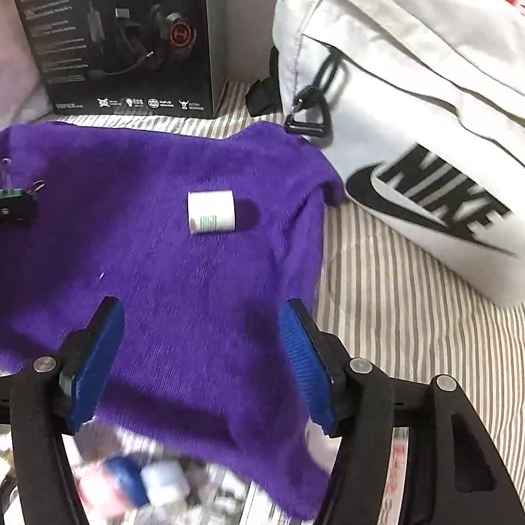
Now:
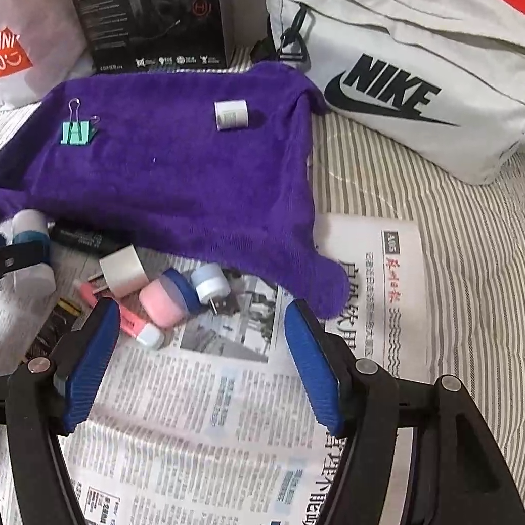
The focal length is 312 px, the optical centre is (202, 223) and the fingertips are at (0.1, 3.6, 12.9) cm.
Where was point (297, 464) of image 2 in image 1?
out of view
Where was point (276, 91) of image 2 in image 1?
[278, 174]
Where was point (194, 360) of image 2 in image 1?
out of view
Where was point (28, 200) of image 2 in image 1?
out of view
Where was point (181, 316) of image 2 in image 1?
[131, 510]
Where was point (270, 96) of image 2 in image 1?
[269, 181]
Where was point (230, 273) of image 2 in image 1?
[191, 462]
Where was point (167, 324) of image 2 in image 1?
[113, 515]
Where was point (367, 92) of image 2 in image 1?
[410, 195]
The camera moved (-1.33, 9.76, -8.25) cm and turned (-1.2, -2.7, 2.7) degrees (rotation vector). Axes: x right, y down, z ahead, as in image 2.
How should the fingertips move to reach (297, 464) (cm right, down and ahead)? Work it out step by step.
Match in image 1: out of view, so can't triangulate
Estimated depth: about 13.6 cm
Right of the camera: about 5.5 cm
Down from the camera: about 14.1 cm
From the fingertips = (right, down, depth) - fingertips = (5.5, 14.1, 13.6) - (0.1, 3.6, 12.9) = (5.4, 10.5, 0.7) cm
Between the fingers? no
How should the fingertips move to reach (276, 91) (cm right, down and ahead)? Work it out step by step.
Match in image 1: (278, 174)
Lens distortion: too large to triangulate
Estimated depth: about 30.7 cm
Right of the camera: about 7.9 cm
Down from the camera: about -14.2 cm
From the fingertips = (right, down, depth) - fingertips = (7.9, -14.2, 30.7) - (0.1, 3.6, 12.9) = (7.8, -17.8, 17.8) cm
Between the fingers? no
